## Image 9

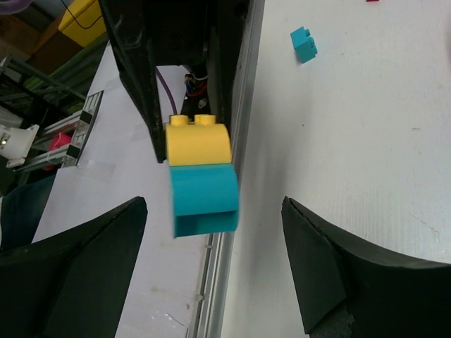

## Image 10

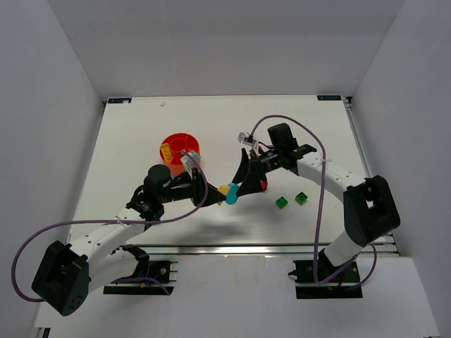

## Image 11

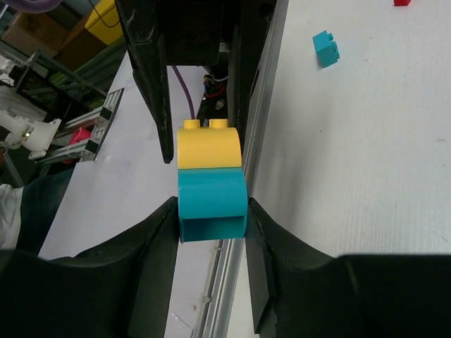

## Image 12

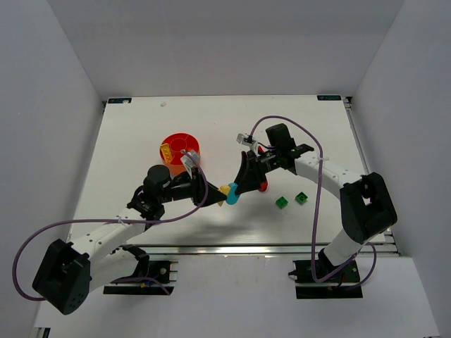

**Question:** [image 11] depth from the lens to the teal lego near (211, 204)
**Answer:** The camera sees the teal lego near (211, 204) at a depth of 0.126 m.

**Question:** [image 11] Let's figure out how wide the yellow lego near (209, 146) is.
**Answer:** The width of the yellow lego near (209, 146) is 0.031 m.

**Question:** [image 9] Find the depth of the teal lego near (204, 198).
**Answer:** The teal lego near (204, 198) sits 0.127 m from the camera.

